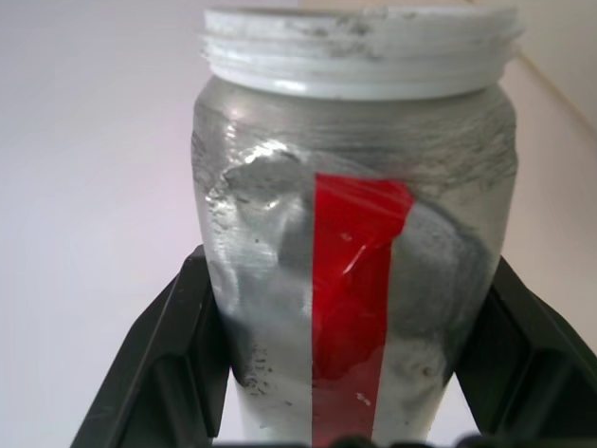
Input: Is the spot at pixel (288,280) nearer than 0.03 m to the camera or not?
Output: no
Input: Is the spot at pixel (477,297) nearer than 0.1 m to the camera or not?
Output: yes
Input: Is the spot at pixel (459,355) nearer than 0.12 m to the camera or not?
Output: yes
